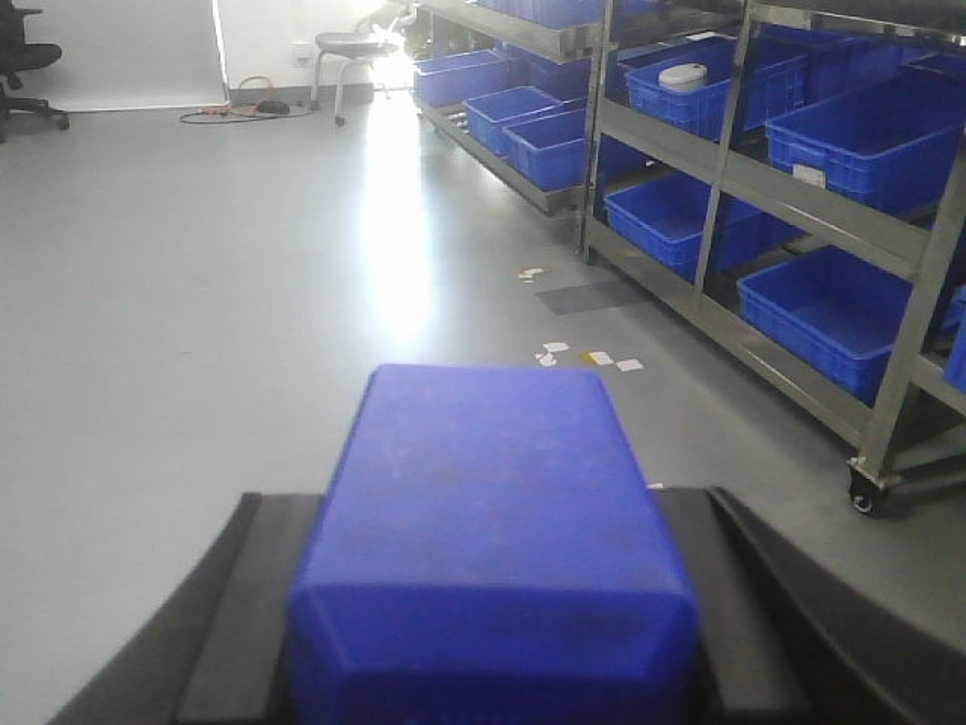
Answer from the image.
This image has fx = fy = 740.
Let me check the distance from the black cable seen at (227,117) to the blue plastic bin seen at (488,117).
Around 2.020 meters
